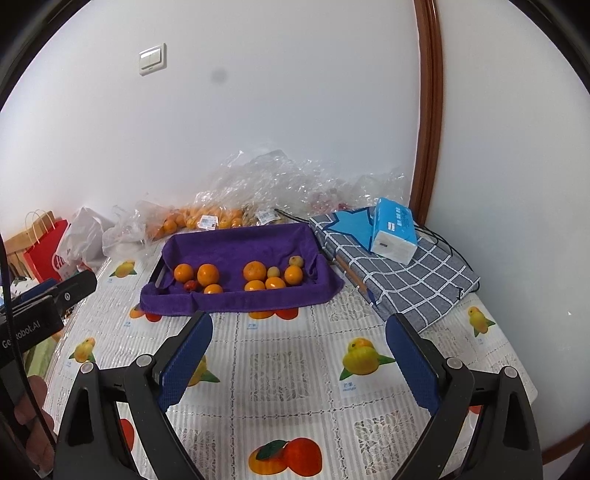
1. which one closer to camera, the point at column 135, row 257 or the grey cloth @ column 406, row 281?
the grey cloth @ column 406, row 281
2. What's the distance to the tablecloth @ column 280, row 366 from the camera position? (Unit: cm)
28.0 cm
3. How far does the light blue tissue pack @ column 395, row 231 lie from the point of view of this shot? (Unit: cm)
40.8 cm
4. Is the point at column 178, row 264 in front of the point at column 295, row 122, as seen from the camera?
yes
5. I need to know which of the point at column 462, row 357 and the point at column 266, row 153 is farther from the camera.
the point at column 266, row 153
6. How far does the point at column 346, row 437 lie from the point of view of this shot? (Unit: cm)
19.3 cm
7. Guess how far the point at column 127, row 257 is from the lens. (Unit: cm)
47.1 cm
8. What distance separates the point at column 127, row 257 from the tablecloth @ column 280, row 366? (Unit: cm)
48.6 cm
